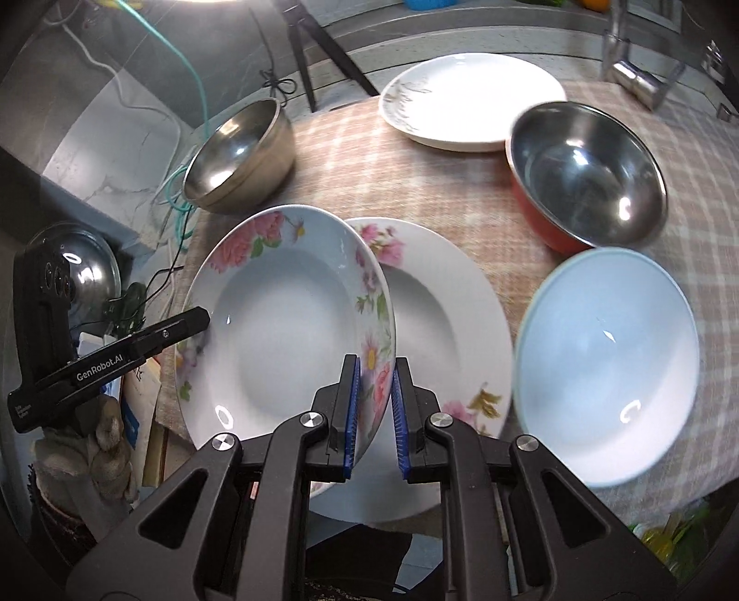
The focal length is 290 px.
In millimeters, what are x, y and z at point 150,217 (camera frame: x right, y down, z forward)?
(-453, -155, 441)

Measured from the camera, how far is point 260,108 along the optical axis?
0.858 ft

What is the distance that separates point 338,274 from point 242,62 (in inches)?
20.10

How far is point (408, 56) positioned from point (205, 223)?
0.400 metres

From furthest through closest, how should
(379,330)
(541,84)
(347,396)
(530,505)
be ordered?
(541,84), (379,330), (347,396), (530,505)

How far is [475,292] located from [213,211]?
25.8 cm

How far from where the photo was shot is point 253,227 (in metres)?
0.180

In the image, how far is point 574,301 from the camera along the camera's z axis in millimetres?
112

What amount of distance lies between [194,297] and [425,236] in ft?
0.578

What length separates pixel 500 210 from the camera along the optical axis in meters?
0.187

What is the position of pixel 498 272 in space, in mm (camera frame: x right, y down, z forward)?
(84, -13, 176)

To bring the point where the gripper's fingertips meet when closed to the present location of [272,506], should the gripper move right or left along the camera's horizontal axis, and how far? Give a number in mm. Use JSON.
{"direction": "left", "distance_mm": 22}

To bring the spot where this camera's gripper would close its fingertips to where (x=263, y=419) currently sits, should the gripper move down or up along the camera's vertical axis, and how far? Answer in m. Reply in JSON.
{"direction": "down", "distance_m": 0.049}

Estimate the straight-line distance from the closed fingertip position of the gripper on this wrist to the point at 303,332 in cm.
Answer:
6.0

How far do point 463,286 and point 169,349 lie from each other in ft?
1.119

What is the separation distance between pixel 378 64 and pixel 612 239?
1.428 feet

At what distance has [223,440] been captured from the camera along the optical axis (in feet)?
0.215

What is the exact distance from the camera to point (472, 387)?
0.458 ft

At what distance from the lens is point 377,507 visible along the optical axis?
13.1cm

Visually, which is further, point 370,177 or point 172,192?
point 172,192

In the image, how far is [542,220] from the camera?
127 mm

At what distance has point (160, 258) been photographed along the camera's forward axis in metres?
0.436

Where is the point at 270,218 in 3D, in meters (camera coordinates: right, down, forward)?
(-0.066, -0.048, 0.174)

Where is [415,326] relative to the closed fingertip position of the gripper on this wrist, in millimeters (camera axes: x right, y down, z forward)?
(26, -15, 45)

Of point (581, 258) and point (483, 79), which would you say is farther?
point (483, 79)

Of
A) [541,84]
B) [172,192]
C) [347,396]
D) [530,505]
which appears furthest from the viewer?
[172,192]

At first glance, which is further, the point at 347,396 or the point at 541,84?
the point at 541,84
